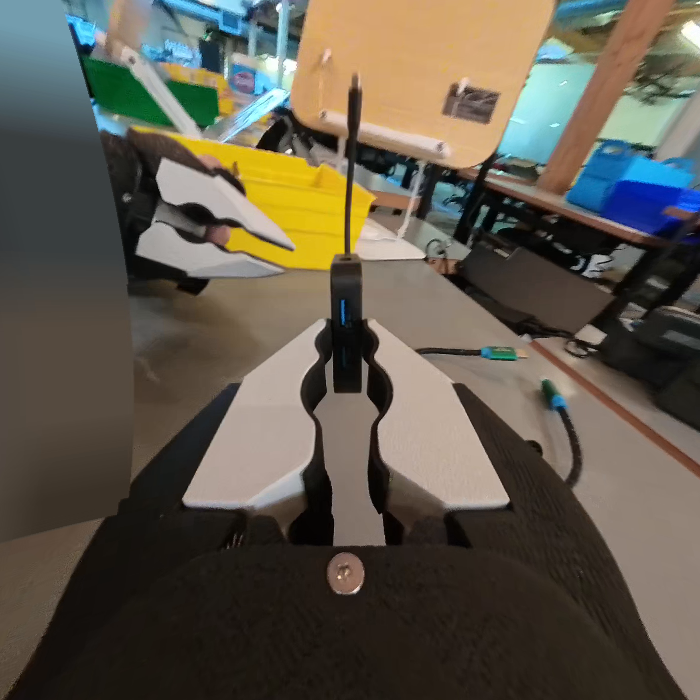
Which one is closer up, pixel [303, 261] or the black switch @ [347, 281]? The black switch @ [347, 281].
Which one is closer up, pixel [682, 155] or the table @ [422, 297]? The table @ [422, 297].
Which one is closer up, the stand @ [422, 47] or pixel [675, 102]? The stand @ [422, 47].
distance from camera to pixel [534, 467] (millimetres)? Around 71mm.
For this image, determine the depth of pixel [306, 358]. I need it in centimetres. Around 10.7cm.
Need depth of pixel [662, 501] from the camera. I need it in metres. Around 0.241m.
